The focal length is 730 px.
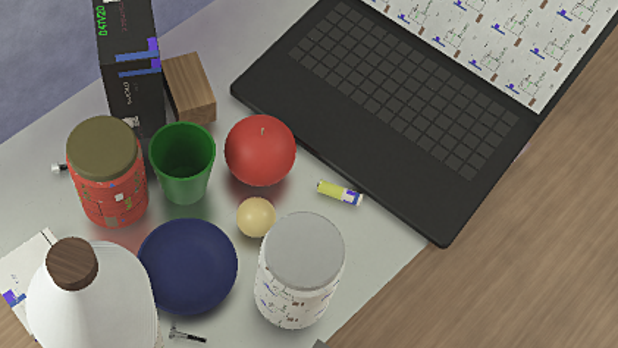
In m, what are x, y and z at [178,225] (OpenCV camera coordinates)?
(-0.139, 0.054, 0.772)

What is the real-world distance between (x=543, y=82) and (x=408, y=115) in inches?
6.17

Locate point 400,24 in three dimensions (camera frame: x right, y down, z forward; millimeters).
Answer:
(113, -187, 924)

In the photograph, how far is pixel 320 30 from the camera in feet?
3.01

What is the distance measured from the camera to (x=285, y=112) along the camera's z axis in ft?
2.81

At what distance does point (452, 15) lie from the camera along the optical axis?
2.909ft

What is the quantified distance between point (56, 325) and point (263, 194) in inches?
14.67

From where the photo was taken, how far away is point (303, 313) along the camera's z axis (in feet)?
2.30

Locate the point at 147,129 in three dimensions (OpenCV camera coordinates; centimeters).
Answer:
(-18.3, -5.0, 81.7)

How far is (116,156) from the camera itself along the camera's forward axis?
679 millimetres

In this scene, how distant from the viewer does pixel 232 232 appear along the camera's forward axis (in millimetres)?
795

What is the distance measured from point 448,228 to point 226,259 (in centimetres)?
24.3

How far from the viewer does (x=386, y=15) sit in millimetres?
928

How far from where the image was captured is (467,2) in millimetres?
871

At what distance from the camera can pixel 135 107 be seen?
77.1 centimetres
